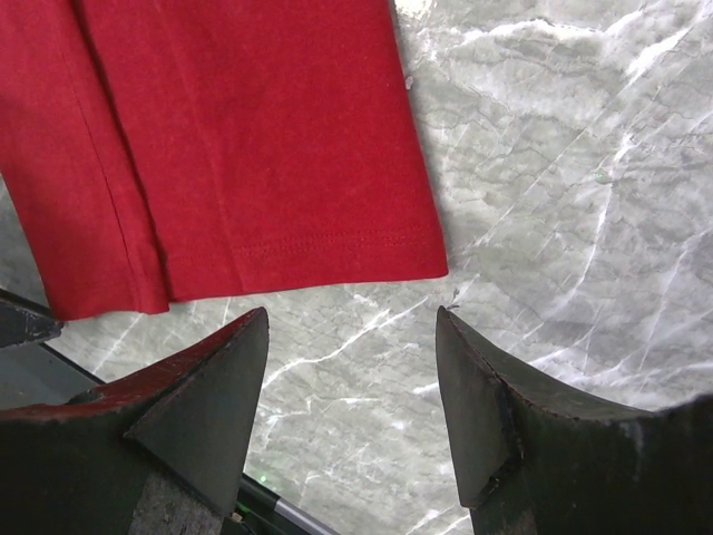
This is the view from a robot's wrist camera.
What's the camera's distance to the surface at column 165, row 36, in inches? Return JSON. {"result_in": 8.5}
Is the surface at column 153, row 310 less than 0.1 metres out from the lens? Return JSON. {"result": false}
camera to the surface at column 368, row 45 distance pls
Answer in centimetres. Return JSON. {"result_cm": 18.4}
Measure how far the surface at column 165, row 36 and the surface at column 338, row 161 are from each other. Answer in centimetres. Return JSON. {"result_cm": 10.9}
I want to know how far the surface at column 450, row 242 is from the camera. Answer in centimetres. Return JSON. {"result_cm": 20.7}
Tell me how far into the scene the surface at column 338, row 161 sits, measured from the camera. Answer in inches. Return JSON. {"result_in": 8.1}
